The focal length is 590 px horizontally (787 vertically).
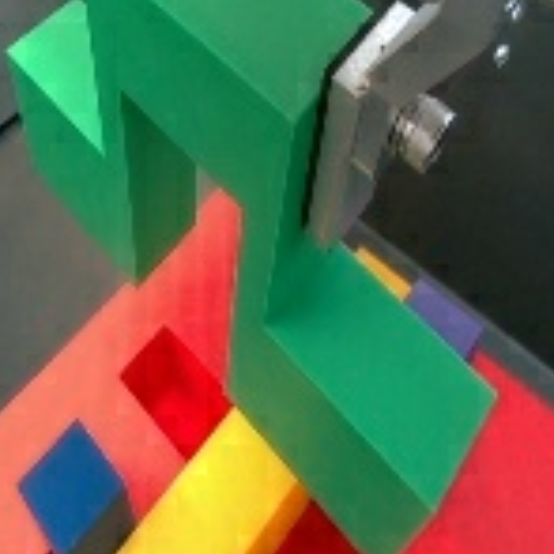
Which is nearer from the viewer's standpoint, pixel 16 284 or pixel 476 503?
pixel 476 503

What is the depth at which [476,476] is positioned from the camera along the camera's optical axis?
282mm

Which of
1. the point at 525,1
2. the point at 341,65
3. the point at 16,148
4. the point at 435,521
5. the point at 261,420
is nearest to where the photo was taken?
the point at 341,65

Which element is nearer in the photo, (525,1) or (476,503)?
(476,503)

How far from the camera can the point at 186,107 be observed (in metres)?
0.130

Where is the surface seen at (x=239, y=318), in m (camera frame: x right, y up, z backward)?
(-0.011, -0.008, -0.162)

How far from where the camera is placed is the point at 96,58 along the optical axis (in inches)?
5.85

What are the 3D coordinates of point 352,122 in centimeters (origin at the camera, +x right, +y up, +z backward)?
(1.4, 2.1, -11.0)

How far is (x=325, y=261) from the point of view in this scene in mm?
166

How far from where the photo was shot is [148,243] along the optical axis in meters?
0.197

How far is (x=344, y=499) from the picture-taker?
17.1cm

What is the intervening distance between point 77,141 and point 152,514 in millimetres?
120

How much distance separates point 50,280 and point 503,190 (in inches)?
11.46

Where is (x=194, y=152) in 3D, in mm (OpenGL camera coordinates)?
(-20, 22, -137)

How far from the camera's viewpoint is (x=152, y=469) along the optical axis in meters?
0.277

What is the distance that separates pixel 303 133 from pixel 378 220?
1.017 ft

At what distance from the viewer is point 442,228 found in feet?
1.268

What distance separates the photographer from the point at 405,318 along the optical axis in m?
0.163

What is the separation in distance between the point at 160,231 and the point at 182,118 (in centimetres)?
7.1

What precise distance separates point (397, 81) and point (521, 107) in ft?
0.821

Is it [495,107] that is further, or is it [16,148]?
[16,148]

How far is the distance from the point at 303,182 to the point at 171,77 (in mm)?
34

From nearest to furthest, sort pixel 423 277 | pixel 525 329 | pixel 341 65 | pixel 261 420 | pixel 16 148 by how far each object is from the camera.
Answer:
1. pixel 341 65
2. pixel 261 420
3. pixel 525 329
4. pixel 423 277
5. pixel 16 148
